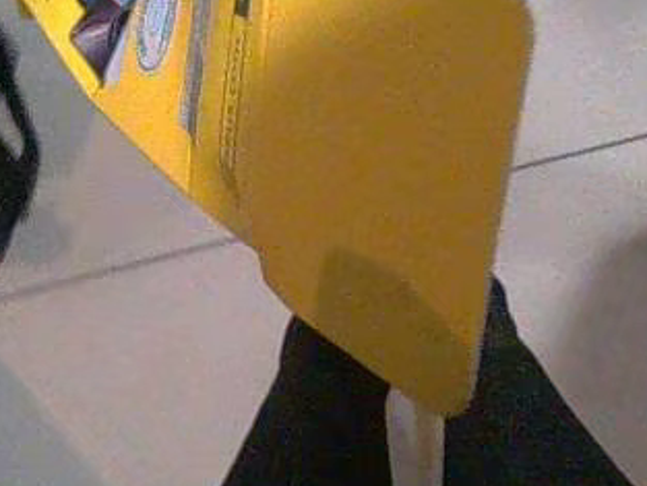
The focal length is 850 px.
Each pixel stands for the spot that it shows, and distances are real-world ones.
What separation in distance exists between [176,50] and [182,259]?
64.0 centimetres

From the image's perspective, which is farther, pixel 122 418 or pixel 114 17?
pixel 122 418

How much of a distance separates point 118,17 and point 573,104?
51.5 centimetres

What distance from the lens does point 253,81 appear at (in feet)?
0.275

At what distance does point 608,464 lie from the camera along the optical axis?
0.067 meters

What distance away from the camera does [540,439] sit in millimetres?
66

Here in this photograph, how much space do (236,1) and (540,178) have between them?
1.841 ft

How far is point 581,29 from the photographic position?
1.990 ft

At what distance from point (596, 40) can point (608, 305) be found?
0.635ft

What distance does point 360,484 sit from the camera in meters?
0.064

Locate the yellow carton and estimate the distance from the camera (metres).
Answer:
[278,102], 0.078 metres

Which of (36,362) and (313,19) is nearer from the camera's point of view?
(313,19)

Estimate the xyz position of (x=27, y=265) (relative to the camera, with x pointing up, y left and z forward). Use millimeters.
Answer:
(-23, 297, 840)

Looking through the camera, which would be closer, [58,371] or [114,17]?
[114,17]

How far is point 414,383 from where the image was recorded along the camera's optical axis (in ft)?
0.206

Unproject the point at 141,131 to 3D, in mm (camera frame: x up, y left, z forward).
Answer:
(19, 31, 141)

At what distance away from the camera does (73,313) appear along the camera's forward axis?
32.31 inches

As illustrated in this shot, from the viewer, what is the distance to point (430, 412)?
0.066m
